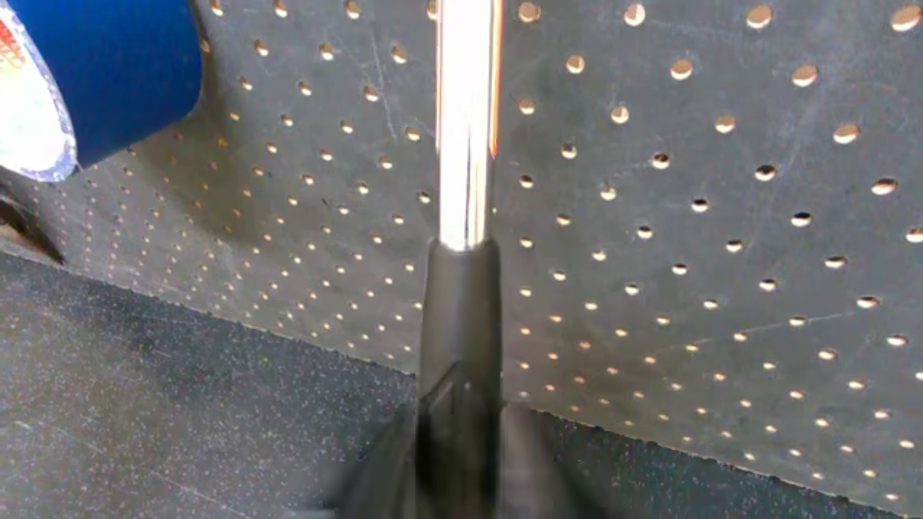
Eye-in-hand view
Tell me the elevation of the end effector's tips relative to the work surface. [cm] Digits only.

15.1

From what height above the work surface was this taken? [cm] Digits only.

24.4

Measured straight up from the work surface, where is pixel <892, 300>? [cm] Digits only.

11.6

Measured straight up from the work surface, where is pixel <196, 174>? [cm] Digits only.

12.3

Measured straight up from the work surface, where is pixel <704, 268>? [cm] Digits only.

11.7

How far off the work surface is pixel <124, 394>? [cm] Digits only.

0.0

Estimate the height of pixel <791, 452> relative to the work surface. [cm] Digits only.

2.1

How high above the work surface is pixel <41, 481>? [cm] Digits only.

0.0

